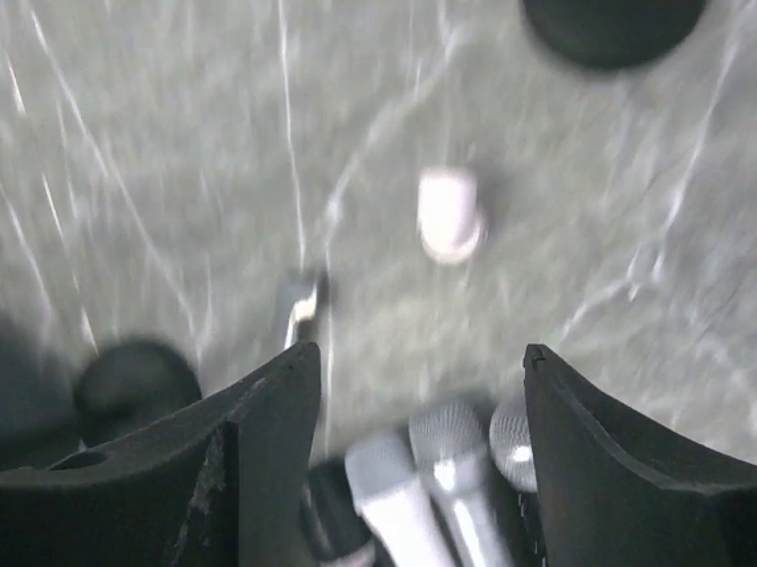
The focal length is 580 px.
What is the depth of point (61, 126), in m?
0.456
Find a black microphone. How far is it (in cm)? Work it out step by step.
Pixel: (338, 535)
Edge pixels: (310, 551), (367, 528)
Apparent span = √((367 − 310)² + (551 − 528)²) = 61 px
Physical span ≈ 4.1 cm
Depth = focal length × physical span ÷ apparent span = 580 × 4.1 ÷ 61 = 39.0 cm
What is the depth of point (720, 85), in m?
0.338
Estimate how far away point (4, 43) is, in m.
0.467
